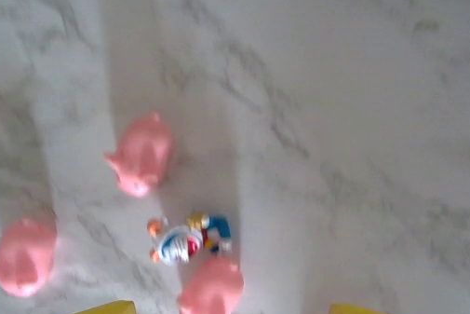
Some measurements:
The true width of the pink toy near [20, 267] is 3.4 cm.
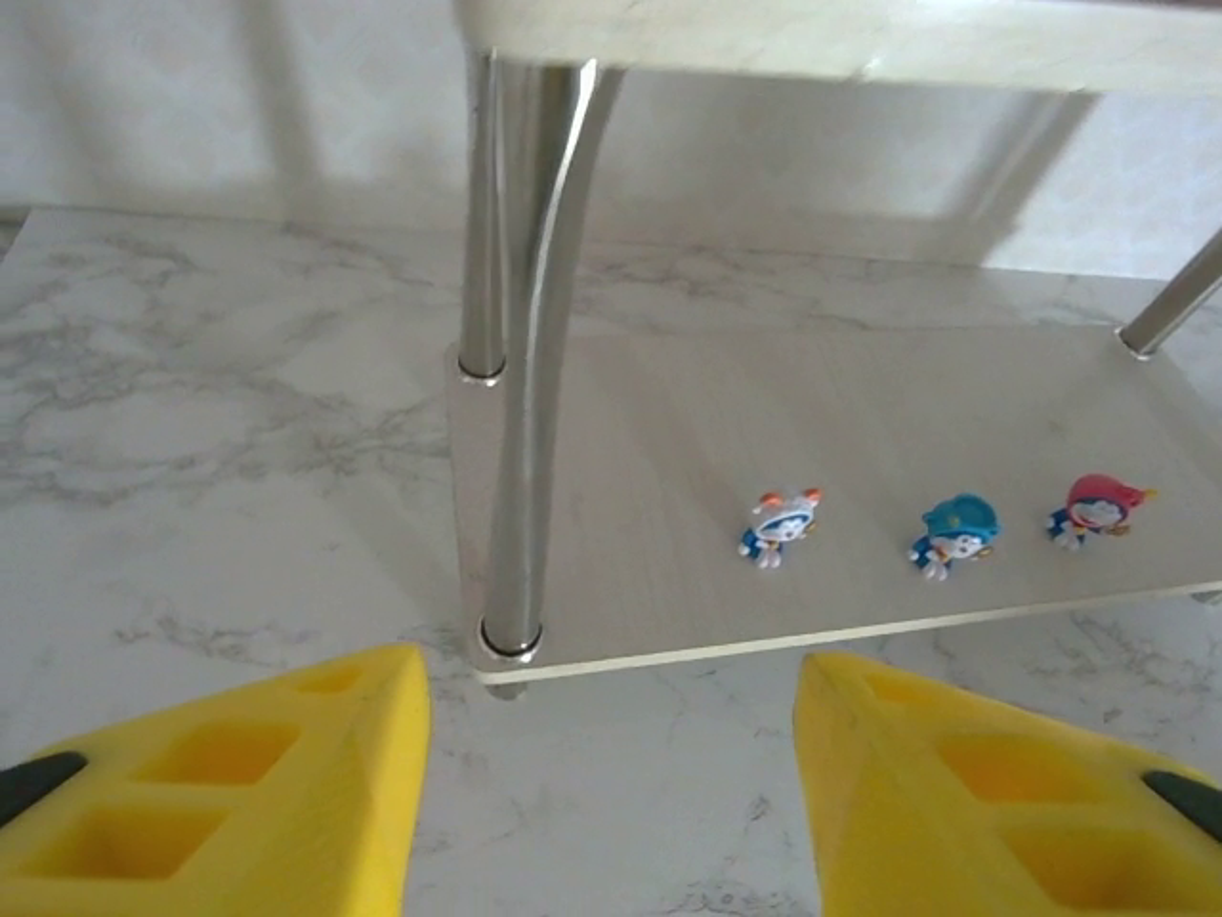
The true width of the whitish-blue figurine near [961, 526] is 2.9 cm.
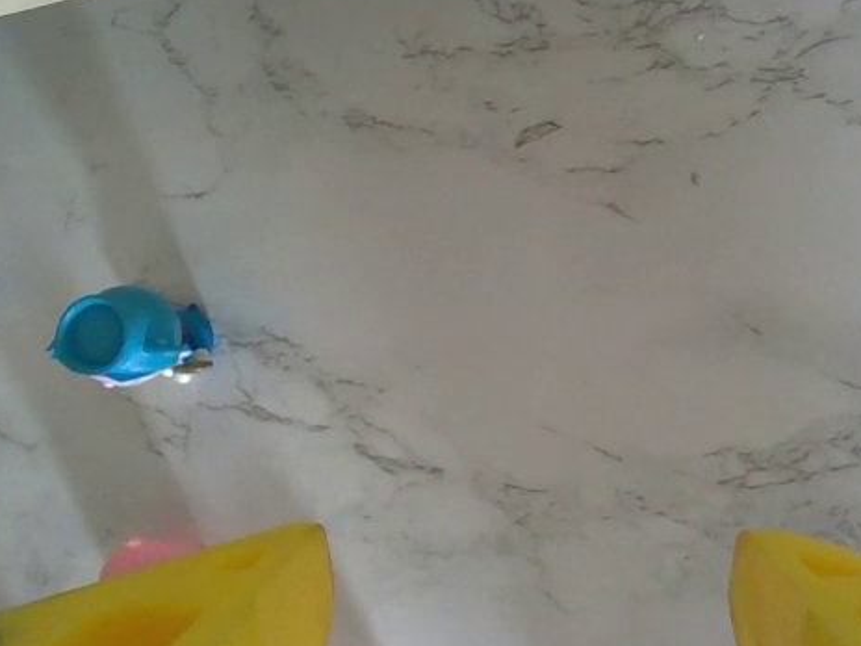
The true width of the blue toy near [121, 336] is 2.7 cm.
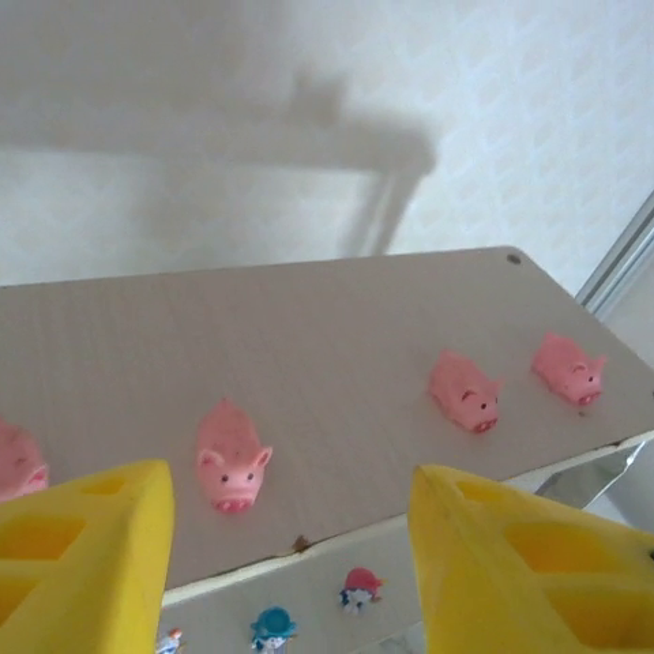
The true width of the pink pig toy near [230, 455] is 3.2 cm.
